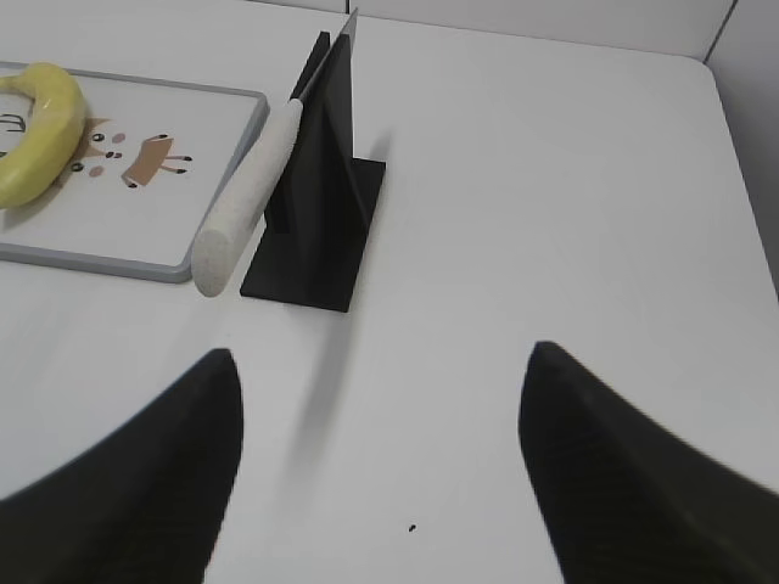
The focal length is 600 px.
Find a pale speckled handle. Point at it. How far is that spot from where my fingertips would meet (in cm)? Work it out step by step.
Where the fingertips would meet: pixel (386, 394), depth ≈ 12.1 cm
Pale speckled handle: pixel (225, 231), depth ≈ 26.0 cm
Ahead = object depth - fingertip depth = 26.0 - 12.1 = 13.9 cm
Right of the fingertips ≈ -7.1 cm
Down from the fingertips ≈ -4.2 cm
Straight-line distance = √(ahead² + right² + down²) = √(13.9² + (-7.1)² + (-4.2)²) = 16.2 cm
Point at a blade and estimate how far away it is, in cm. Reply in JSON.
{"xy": [349, 29], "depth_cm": 44.9}
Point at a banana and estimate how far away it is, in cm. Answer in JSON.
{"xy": [31, 167], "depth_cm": 44.4}
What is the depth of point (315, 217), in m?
0.404
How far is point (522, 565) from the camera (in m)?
0.322
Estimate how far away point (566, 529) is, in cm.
9.9
